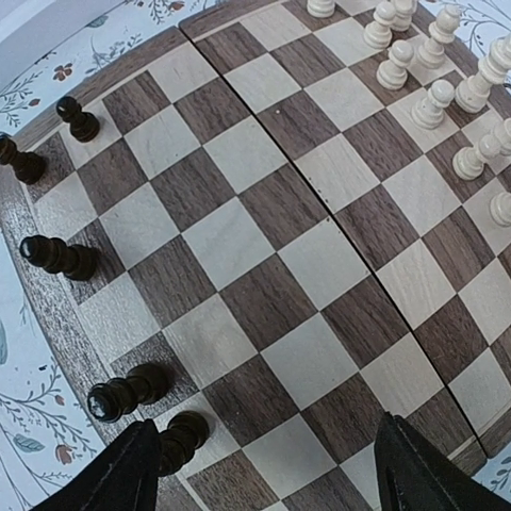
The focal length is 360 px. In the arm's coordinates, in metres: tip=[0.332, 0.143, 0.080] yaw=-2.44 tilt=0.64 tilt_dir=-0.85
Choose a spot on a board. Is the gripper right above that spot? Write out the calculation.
Board: at (300, 258)
Going straight down, the gripper lands at: (268, 403)
Gap right in the image: about 0.015 m
Gap up in the image: about 0.061 m
Image right, in the arm's axes = (cos(yaw), sin(yaw)) = (cos(-2.44), sin(-2.44)) = (-0.764, -0.645)
Image up, in the arm's axes = (-sin(yaw), cos(yaw)) = (0.645, -0.764)
Move = gap right * image right + gap up * image up = 0.015 * (-0.764, -0.645) + 0.061 * (0.645, -0.764) = (0.028, -0.056) m
Goal = tip + move = (0.332, 0.143) + (0.028, -0.056) = (0.360, 0.087) m
Length of the move = sqrt(0.028^2 + (-0.056)^2) = 0.063 m
Lined up (within 0.02 m)? 0.063 >= 0.02, so no
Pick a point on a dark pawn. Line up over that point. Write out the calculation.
Dark pawn: at (85, 127)
Going straight down, the gripper lands at: (268, 403)
Gap right in the image: about -0.087 m
Gap up in the image: about 0.127 m
Image right, in the arm's axes = (cos(yaw), sin(yaw)) = (cos(-2.44), sin(-2.44)) = (-0.764, -0.645)
Image up, in the arm's axes = (-sin(yaw), cos(yaw)) = (0.645, -0.764)
Move = gap right * image right + gap up * image up = -0.087 * (-0.764, -0.645) + 0.127 * (0.645, -0.764) = (0.148, -0.041) m
Goal = tip + move = (0.332, 0.143) + (0.148, -0.041) = (0.480, 0.102) m
Length of the move = sqrt(0.148^2 + (-0.041)^2) = 0.154 m
Lined up already (within 0.02 m)? 0.154 >= 0.02, so no
